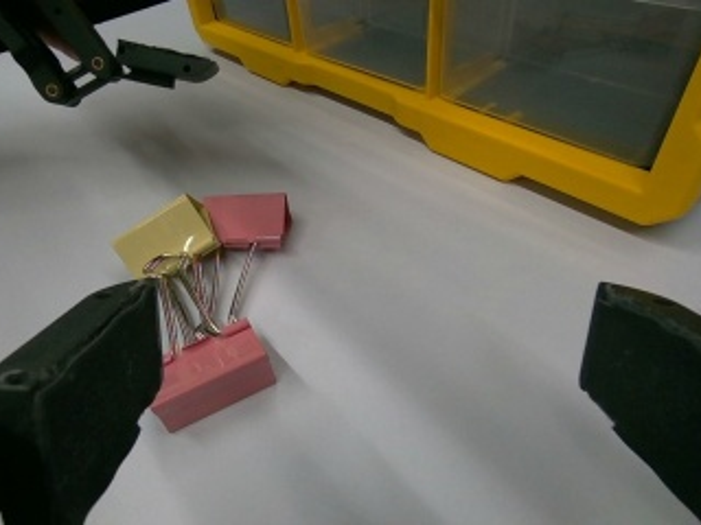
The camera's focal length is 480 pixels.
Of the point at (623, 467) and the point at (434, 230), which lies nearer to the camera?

the point at (623, 467)

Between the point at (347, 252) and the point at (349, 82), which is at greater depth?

the point at (349, 82)

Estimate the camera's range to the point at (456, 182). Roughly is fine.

around 25 centimeters

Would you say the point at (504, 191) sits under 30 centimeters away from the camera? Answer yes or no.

yes

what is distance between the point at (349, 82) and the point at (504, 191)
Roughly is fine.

around 13 centimeters

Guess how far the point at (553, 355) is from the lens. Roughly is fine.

around 17 centimeters

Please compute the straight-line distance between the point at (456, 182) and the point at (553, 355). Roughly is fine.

around 11 centimeters

